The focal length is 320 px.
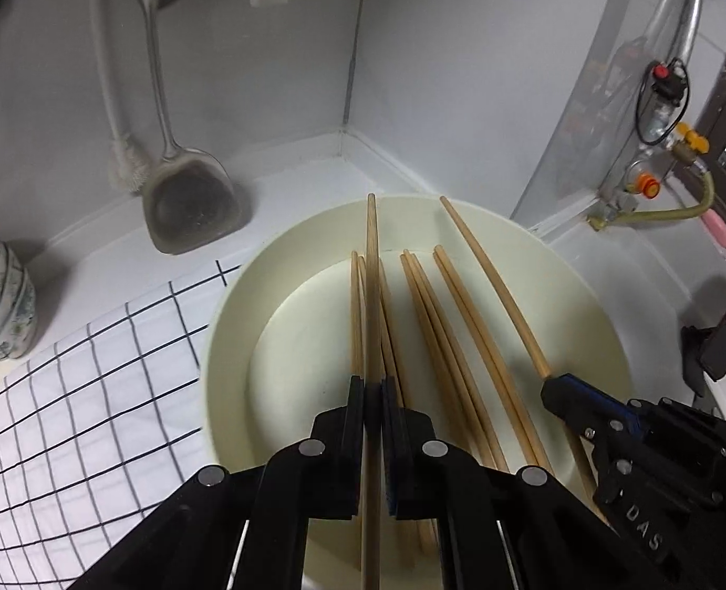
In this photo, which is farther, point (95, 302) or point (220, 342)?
point (95, 302)

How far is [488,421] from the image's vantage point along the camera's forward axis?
200mm

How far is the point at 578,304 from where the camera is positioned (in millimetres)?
226

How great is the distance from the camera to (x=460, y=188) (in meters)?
0.29

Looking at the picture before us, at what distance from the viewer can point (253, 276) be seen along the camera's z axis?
0.647ft

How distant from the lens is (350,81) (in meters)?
0.35

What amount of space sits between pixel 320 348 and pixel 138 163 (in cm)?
26.5

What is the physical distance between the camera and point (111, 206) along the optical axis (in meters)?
0.27

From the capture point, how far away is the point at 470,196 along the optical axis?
11.34 inches

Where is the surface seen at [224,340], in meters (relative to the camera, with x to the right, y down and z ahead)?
(-0.080, 0.026, 0.172)

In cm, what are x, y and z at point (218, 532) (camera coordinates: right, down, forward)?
(-3.2, 5.1, 5.0)

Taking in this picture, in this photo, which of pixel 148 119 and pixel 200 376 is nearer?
pixel 200 376

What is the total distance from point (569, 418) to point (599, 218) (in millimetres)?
423

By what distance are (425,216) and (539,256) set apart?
0.345 feet

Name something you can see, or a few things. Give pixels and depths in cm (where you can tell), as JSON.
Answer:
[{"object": "black-and-white checked cloth", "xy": [73, 405]}, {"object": "metal spatula", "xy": [188, 200], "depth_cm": 25.3}, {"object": "cream round bowl", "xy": [236, 332], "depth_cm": 18.8}]

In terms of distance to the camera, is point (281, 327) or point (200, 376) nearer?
point (200, 376)

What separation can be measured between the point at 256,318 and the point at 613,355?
26.9cm

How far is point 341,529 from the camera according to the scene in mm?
155
